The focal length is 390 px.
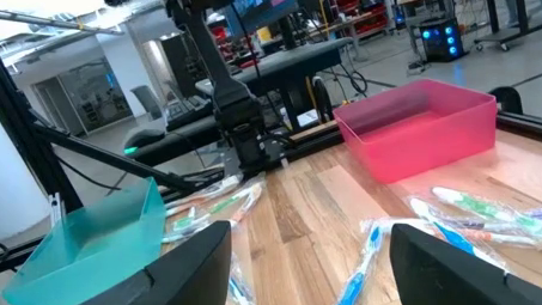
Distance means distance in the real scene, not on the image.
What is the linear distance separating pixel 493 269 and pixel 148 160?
1.084 meters

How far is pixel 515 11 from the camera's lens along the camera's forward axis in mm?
4211

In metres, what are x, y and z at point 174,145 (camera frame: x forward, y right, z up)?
(1.092, -0.271, 0.019)

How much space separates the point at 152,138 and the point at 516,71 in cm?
343.3

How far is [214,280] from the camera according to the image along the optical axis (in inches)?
3.39

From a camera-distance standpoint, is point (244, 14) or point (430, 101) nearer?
point (430, 101)

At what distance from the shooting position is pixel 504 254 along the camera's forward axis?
0.334 metres

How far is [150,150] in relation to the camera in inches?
42.48

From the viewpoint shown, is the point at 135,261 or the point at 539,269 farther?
the point at 135,261

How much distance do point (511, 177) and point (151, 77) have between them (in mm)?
4437

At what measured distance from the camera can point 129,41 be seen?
4358mm

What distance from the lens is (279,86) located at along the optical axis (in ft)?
3.750

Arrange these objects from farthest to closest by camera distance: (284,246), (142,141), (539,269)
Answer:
(142,141)
(284,246)
(539,269)

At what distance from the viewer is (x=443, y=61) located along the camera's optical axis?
14.696ft

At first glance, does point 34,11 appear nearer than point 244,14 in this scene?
No

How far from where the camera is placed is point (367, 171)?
0.597 metres

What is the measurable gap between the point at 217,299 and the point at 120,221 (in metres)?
0.696

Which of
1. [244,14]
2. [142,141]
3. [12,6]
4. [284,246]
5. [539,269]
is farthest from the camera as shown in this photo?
[12,6]

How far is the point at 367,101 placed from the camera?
0.746 m

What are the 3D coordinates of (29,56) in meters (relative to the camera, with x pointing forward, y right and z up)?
(4.285, -2.635, 1.039)

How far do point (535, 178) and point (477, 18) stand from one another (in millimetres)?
5101

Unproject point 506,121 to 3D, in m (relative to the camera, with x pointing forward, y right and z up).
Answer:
(0.559, 0.342, 0.045)

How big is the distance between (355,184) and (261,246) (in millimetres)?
171
